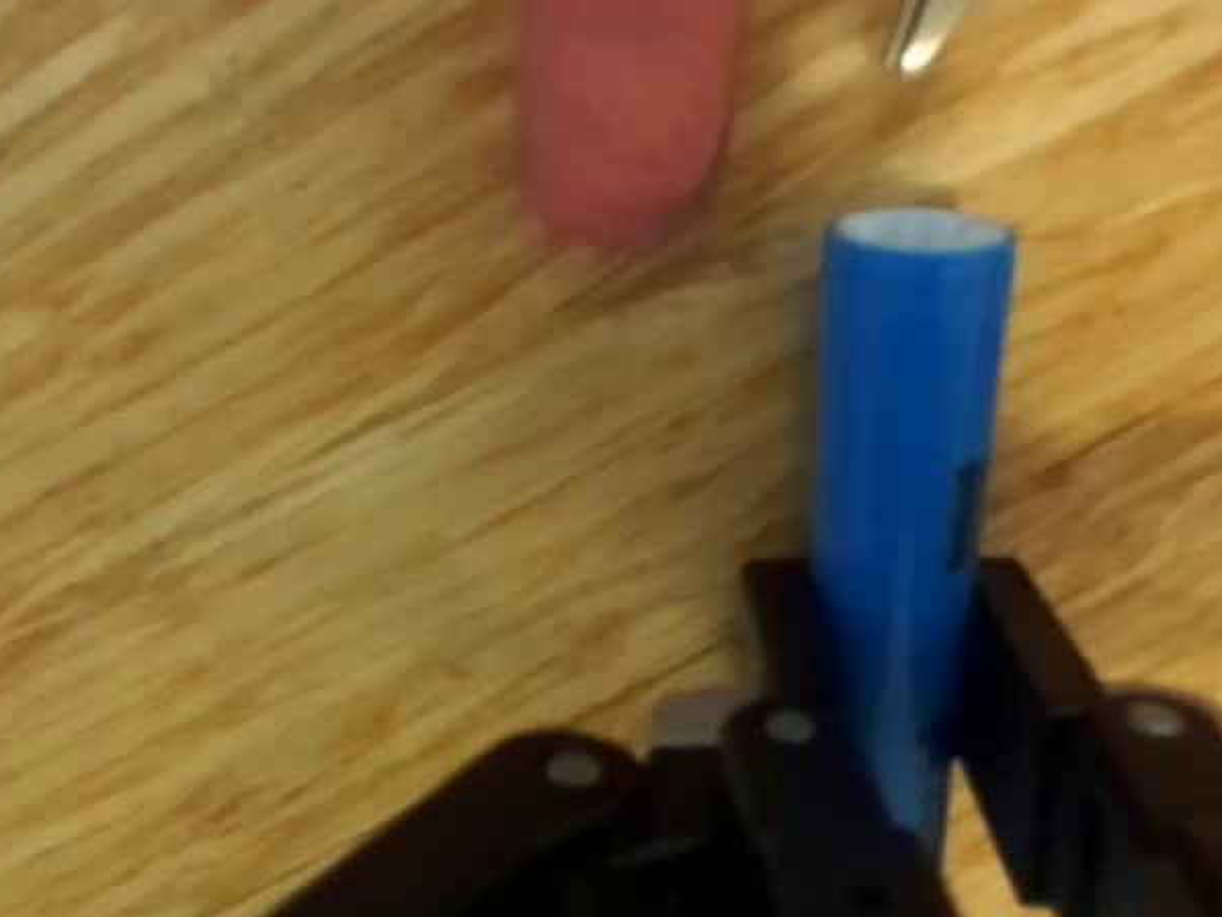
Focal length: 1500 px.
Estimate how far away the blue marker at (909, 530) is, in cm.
14.7
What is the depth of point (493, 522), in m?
0.172
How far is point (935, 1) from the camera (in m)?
0.151
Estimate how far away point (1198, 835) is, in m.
0.104
